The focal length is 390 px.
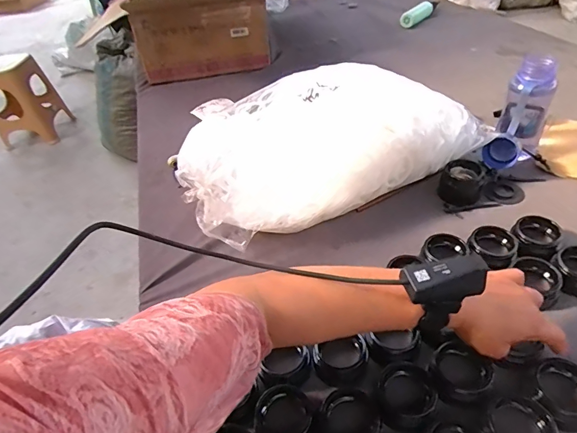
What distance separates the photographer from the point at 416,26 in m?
1.383

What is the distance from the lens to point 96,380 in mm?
217

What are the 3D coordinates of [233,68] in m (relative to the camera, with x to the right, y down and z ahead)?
(-0.175, -0.474, 1.261)

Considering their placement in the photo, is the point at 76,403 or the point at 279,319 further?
the point at 279,319

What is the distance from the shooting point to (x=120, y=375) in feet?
0.756

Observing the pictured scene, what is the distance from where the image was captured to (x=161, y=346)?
270 mm

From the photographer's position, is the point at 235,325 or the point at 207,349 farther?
the point at 235,325

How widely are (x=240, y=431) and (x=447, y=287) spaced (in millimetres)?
261

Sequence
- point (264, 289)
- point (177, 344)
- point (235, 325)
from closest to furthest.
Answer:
point (177, 344), point (235, 325), point (264, 289)

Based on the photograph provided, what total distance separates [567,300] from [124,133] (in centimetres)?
224.1

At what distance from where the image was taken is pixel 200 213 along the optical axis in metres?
0.626

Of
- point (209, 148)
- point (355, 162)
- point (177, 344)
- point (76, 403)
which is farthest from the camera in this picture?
point (209, 148)

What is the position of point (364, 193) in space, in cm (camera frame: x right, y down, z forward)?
(12.0, -3.6, 63.0)

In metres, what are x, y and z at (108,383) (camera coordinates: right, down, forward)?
(-0.101, 0.094, 0.221)

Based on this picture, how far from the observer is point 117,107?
219.8 cm

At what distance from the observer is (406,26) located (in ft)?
4.414

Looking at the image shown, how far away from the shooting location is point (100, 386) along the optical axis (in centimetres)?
21.6

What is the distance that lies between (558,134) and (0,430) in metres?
0.915

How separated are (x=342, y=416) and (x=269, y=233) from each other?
11.34 inches

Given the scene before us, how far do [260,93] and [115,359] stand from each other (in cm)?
58.9

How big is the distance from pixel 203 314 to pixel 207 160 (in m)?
0.417

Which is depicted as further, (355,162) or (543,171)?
(543,171)

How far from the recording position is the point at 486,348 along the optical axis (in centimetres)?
39.4
